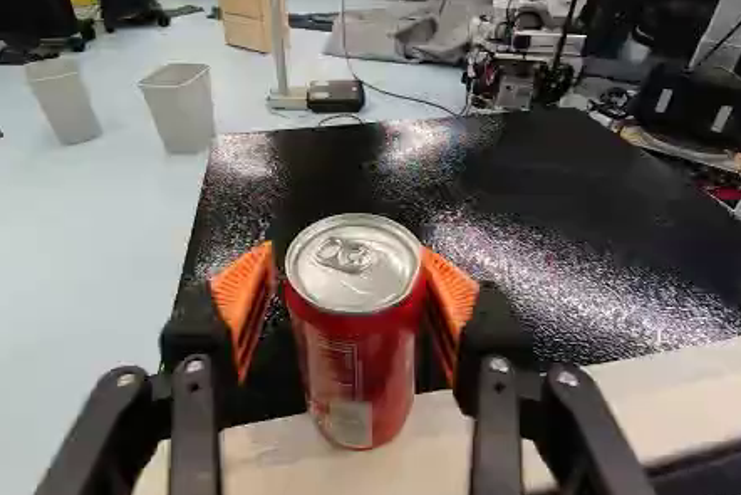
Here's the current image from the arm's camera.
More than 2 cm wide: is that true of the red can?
yes
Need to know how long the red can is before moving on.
It's about 10.9 cm long.
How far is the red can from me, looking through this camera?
I'd estimate 16.0 cm.
